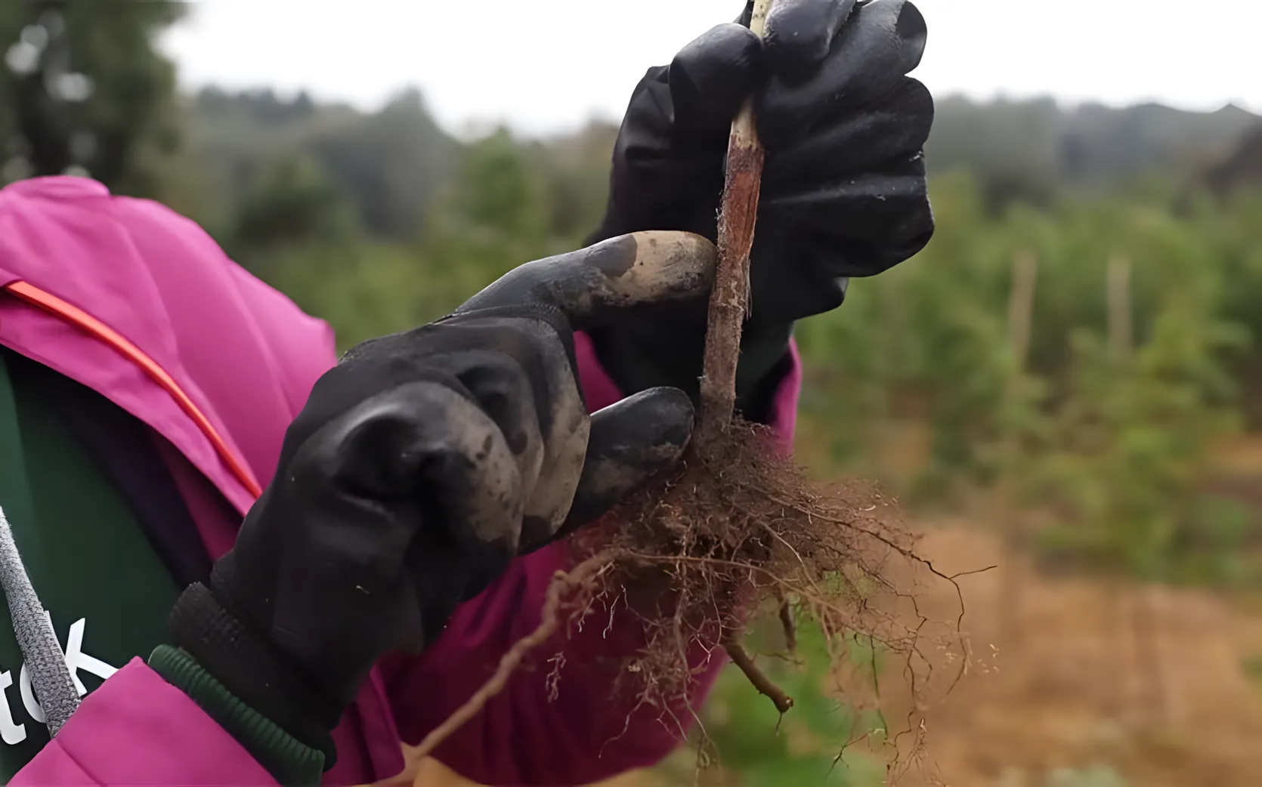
* **estimated width of the brown root:** 15.6 centimetres.
* **farther from camera (the black work glove @ column 433, row 478 vs the brown root):** The brown root.
